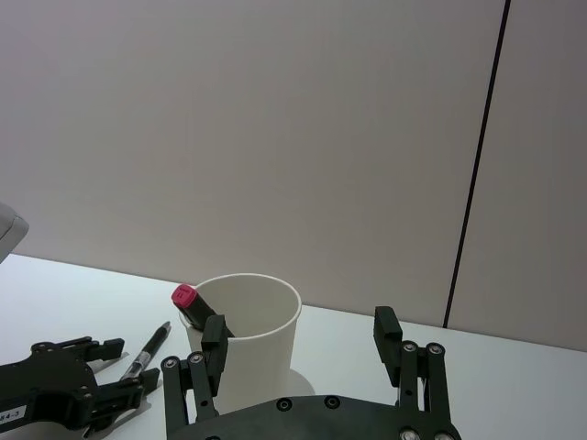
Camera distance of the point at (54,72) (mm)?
Its depth is about 442 millimetres.

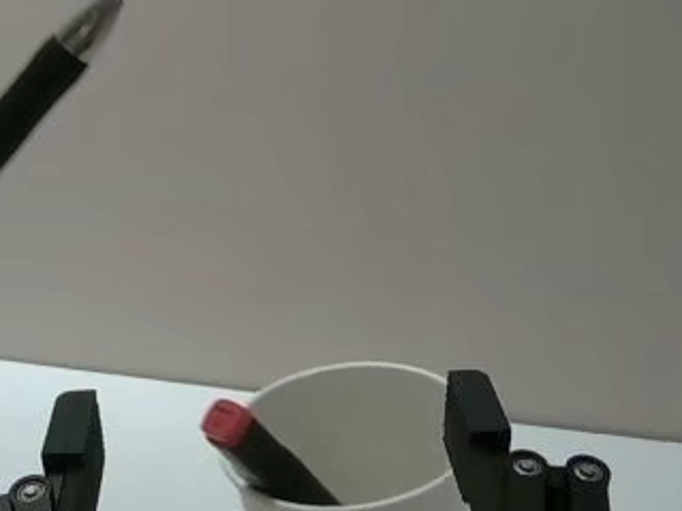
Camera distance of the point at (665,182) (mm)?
Its depth is about 398 millimetres.

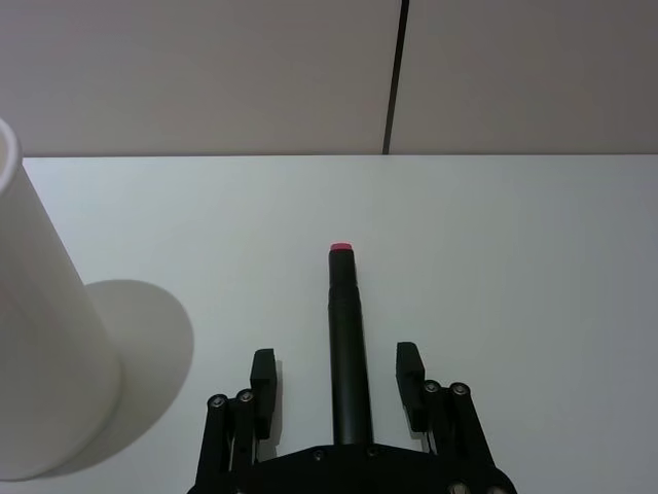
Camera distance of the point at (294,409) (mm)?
Its depth is about 171 millimetres.

